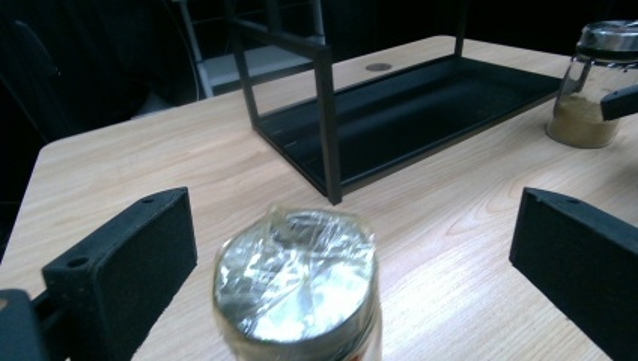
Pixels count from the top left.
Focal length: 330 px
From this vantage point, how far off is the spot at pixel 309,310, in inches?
Close to 3.7 in.
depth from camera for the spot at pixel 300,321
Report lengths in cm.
I'd estimate 9.2 cm.
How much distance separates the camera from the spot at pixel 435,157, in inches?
About 14.8 in.
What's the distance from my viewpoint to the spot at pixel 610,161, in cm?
The camera is 33.1 cm from the spot at pixel 610,161.
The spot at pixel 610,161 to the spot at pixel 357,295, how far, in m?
About 0.376 m apart.
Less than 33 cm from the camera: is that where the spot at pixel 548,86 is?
No
